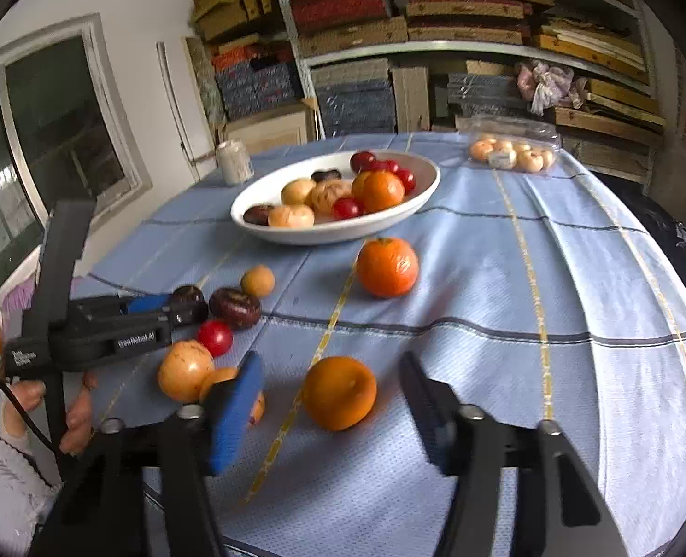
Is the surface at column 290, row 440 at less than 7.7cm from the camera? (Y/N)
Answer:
N
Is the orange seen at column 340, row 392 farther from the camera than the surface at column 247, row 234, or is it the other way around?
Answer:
Looks like the surface at column 247, row 234.
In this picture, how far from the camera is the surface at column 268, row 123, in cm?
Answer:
130.3cm from the camera.
